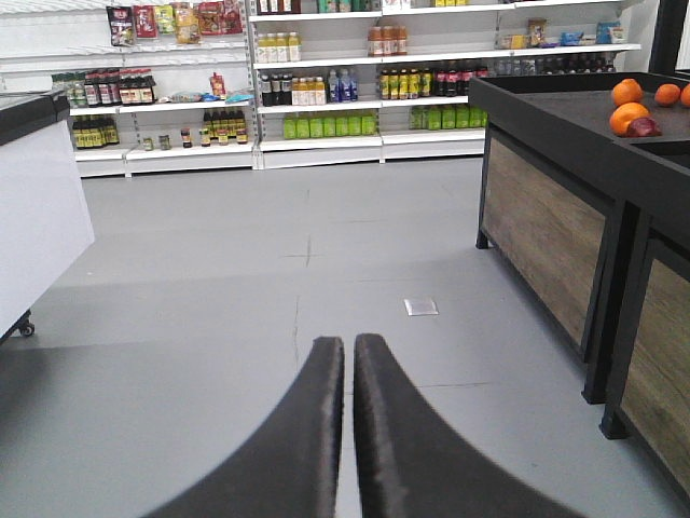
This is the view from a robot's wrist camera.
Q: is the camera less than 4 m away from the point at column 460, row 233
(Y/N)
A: Y
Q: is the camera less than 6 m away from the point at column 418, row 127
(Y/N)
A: Y
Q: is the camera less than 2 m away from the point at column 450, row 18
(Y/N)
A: N
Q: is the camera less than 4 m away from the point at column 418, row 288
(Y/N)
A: Y
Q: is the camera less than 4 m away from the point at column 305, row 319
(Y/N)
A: Y
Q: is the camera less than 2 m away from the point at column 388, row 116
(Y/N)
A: N
